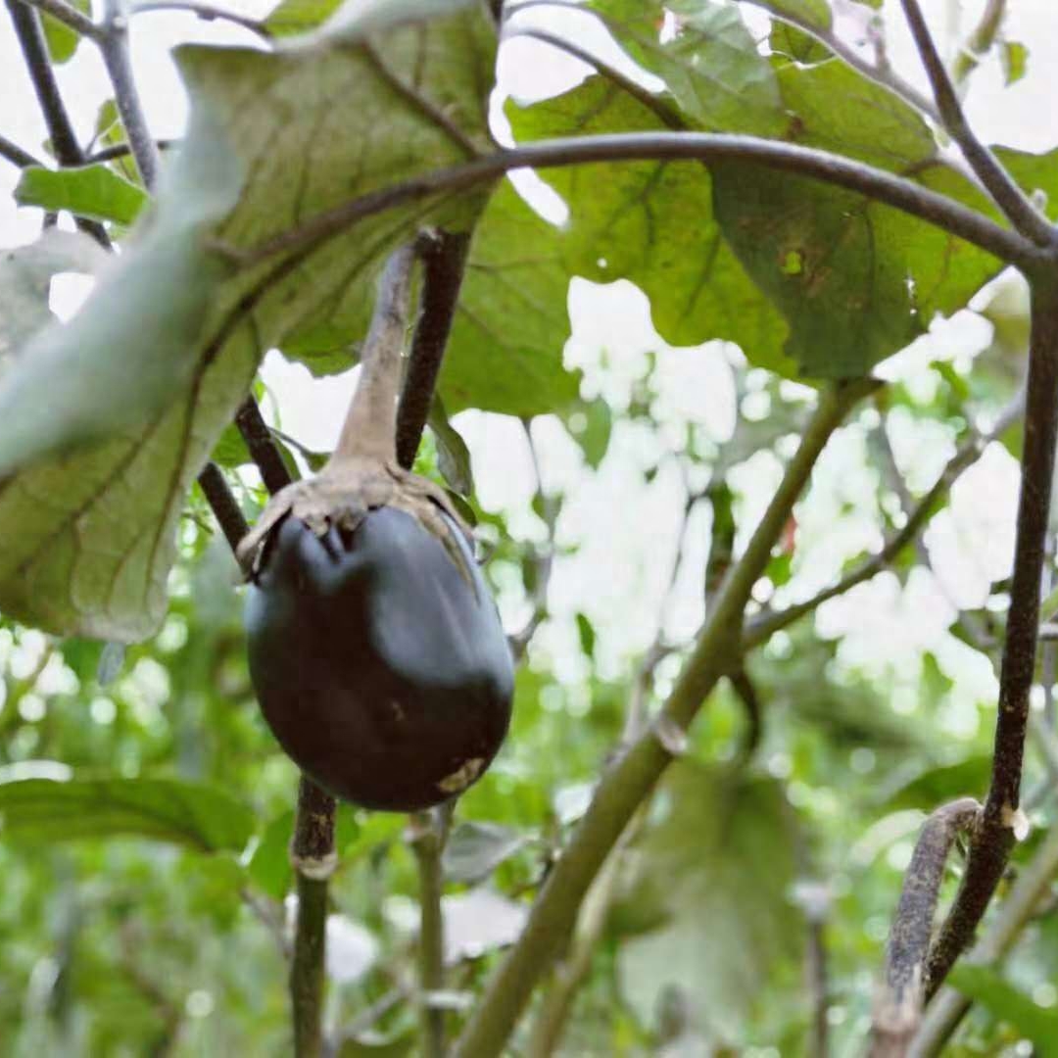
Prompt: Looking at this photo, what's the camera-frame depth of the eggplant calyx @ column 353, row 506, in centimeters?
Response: Approximately 72.0 cm

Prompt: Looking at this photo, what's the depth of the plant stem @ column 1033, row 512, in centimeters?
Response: Approximately 70.8 cm

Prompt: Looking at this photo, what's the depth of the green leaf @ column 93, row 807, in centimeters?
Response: Approximately 111.1 cm

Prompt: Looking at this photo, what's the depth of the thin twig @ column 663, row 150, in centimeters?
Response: Approximately 65.7 cm

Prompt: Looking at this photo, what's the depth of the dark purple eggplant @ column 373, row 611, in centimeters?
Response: Approximately 70.1 cm

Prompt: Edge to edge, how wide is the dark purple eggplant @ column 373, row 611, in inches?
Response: Approximately 2.8 in

